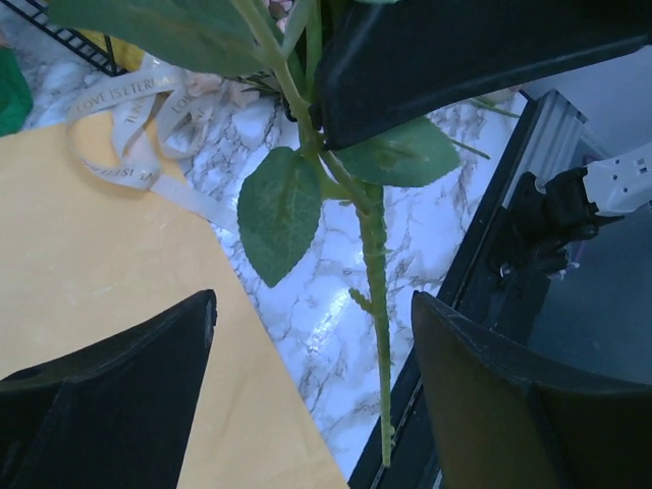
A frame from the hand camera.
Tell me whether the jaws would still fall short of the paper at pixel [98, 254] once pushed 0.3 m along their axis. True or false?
False
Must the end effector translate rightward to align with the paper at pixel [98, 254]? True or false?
False
